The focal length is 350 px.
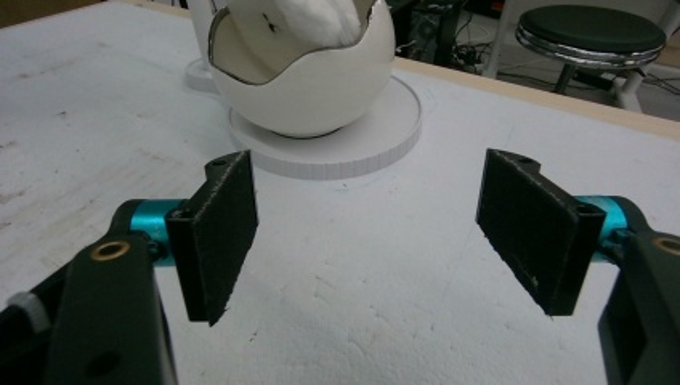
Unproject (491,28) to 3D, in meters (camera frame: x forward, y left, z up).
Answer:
(2.241, -0.991, 1.071)

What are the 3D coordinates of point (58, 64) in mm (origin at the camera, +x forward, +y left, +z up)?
(402, 326, 149)

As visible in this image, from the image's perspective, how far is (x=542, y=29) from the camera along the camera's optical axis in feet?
2.668

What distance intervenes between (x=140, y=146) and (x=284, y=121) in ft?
0.445

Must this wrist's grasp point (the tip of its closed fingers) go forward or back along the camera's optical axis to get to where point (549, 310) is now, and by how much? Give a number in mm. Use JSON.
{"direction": "back", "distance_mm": 28}

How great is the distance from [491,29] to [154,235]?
258.2cm

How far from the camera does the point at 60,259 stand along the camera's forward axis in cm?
20.2

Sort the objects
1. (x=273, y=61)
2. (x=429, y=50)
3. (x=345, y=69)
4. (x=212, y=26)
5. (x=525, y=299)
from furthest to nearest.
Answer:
(x=429, y=50) > (x=273, y=61) > (x=212, y=26) > (x=345, y=69) > (x=525, y=299)

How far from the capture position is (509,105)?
0.331 metres

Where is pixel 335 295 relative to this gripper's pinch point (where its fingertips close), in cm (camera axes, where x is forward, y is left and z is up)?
(7.4, 1.0, -4.7)

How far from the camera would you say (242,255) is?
10.1cm

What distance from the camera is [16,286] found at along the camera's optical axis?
7.46 inches

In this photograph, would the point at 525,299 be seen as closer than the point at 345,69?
Yes

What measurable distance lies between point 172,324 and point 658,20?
1.899m

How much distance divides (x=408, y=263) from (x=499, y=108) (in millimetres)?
207

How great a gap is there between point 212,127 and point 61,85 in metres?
0.200

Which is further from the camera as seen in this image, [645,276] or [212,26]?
[212,26]

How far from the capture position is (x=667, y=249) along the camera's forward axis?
0.231ft

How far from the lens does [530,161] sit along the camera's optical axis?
10.4cm

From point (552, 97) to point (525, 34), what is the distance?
1.995ft

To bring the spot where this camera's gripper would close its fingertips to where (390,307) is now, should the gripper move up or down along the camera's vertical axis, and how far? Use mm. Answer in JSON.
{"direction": "down", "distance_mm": 51}

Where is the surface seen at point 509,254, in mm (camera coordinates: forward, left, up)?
(101, -49, -18)

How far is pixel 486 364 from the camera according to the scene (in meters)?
0.160

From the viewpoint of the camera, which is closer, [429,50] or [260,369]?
[260,369]

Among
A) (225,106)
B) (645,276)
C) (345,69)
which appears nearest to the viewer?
(645,276)

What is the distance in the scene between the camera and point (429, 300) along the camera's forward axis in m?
0.183

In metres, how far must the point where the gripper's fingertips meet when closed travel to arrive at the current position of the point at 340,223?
0.112
